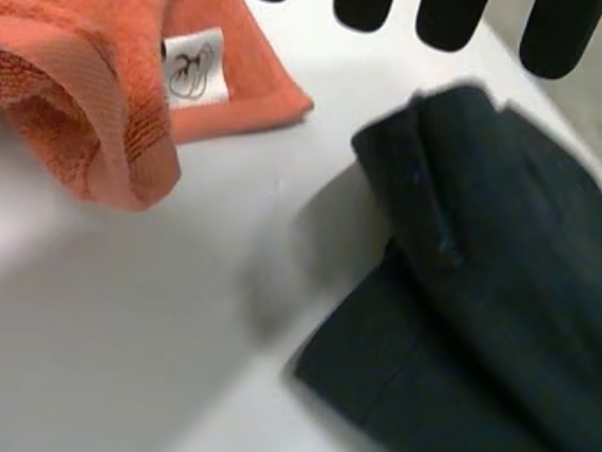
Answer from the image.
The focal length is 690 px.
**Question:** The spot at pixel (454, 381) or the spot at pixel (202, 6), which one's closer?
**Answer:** the spot at pixel (454, 381)

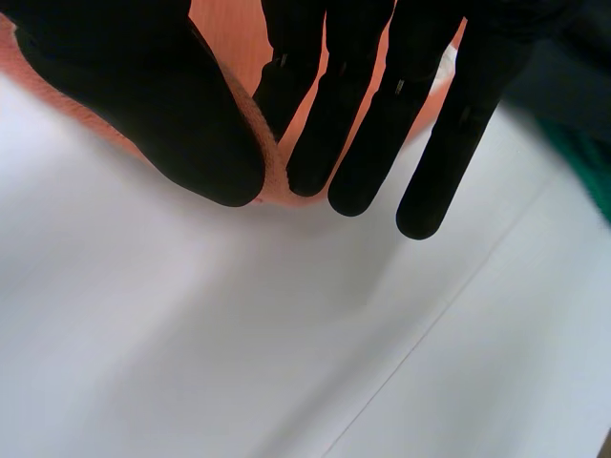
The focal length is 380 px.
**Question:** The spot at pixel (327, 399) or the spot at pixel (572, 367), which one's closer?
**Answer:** the spot at pixel (327, 399)

